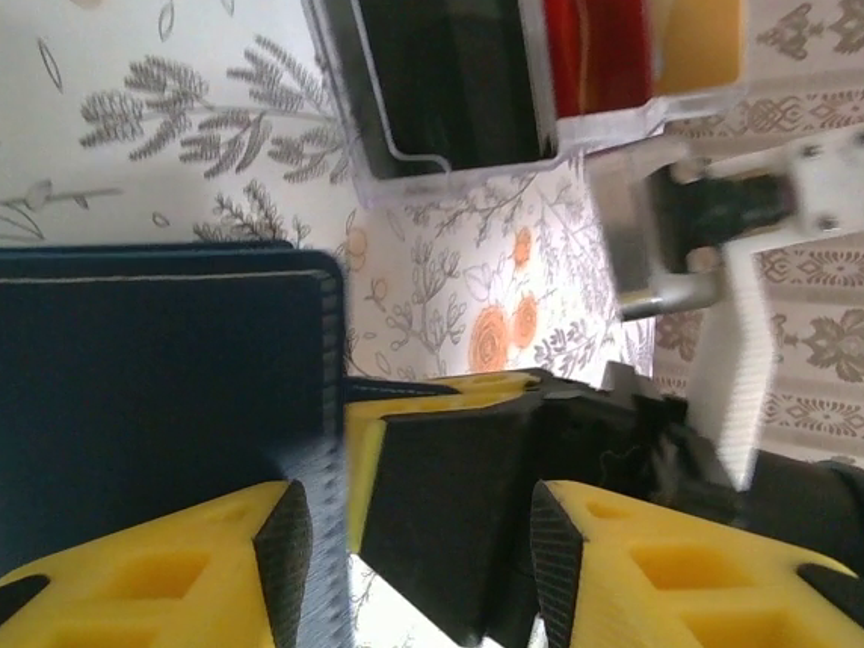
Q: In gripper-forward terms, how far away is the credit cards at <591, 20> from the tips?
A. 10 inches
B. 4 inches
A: B. 4 inches
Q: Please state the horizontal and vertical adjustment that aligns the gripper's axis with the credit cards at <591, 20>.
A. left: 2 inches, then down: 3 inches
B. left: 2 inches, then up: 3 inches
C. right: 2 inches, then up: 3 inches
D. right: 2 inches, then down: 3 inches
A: C. right: 2 inches, then up: 3 inches
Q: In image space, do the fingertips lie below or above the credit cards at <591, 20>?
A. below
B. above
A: A. below
